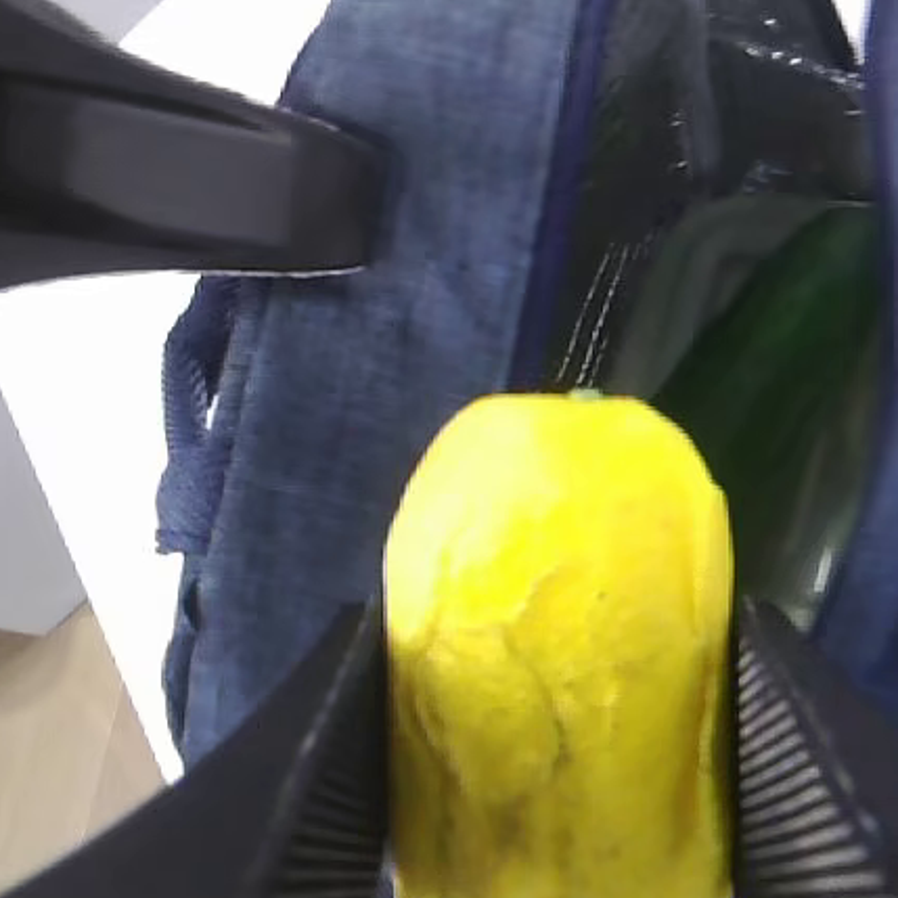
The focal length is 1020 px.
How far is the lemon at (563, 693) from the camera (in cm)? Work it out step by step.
Actual span: about 3.4 cm
Edge pixels: (390, 693), (725, 693)
Apparent span = 725 - 390 = 335 px
Depth = focal length * actual span / apparent span = 1020 * 3.4 / 335 = 10.4 cm
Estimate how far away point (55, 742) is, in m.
1.476
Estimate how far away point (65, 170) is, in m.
0.153
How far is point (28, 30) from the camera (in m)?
0.145
